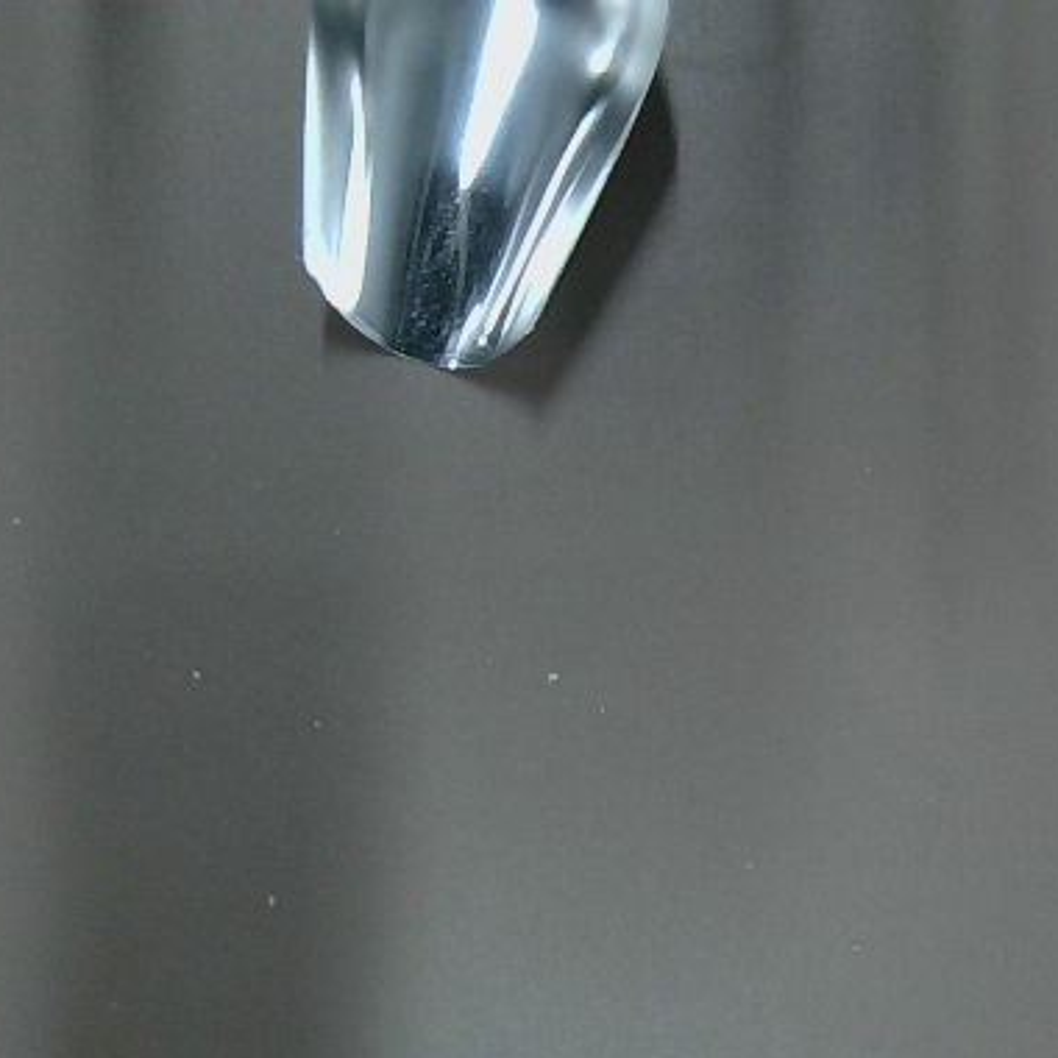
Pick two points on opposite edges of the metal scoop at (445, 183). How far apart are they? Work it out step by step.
Physical size ≈ 8.4 cm
Endpoints: (304, 183), (602, 183)
Apparent size = 602 - 304 = 298 px
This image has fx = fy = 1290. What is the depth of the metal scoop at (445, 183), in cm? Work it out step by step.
Depth = focal length * physical size / apparent size = 1290 * 8.4 / 298 = 36.4 cm
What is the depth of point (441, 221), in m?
0.36
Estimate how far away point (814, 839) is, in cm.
38.4
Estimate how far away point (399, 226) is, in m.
0.36
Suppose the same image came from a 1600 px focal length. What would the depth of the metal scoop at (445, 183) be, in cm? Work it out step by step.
Depth = focal length * physical size / apparent size = 1600 * 8.4 / 298 = 45.1 cm
